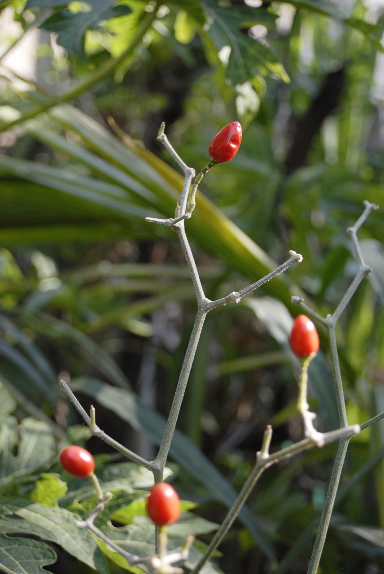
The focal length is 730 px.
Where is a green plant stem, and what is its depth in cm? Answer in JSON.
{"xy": [338, 393], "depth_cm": 20.0}
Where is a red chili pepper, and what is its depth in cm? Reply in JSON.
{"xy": [226, 143], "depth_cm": 19.5}
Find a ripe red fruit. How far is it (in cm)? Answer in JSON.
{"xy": [163, 504], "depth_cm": 15.8}
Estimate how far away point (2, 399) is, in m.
0.28
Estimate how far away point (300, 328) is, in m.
0.19
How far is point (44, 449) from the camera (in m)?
0.29
